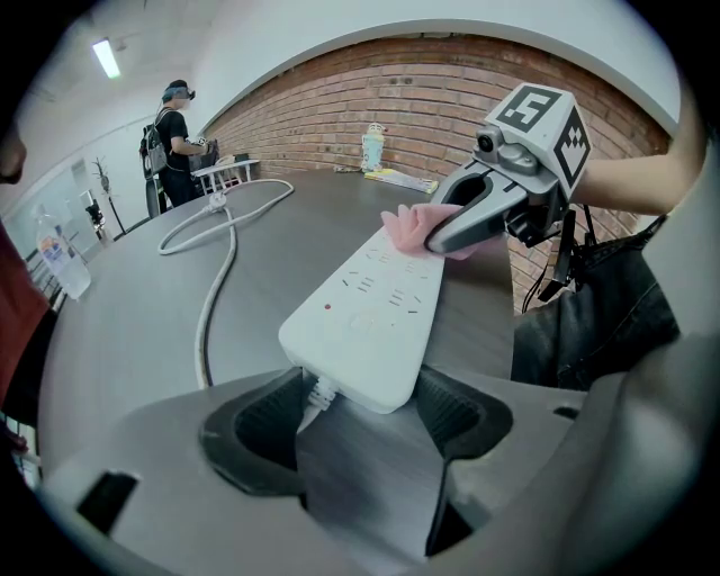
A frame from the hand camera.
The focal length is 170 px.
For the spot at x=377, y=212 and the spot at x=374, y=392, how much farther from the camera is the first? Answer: around 9.1 in
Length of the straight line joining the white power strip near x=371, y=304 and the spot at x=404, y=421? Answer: around 3.2 in
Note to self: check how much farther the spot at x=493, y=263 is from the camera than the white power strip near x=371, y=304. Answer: around 4.3 in
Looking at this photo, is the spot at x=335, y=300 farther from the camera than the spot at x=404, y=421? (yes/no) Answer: yes
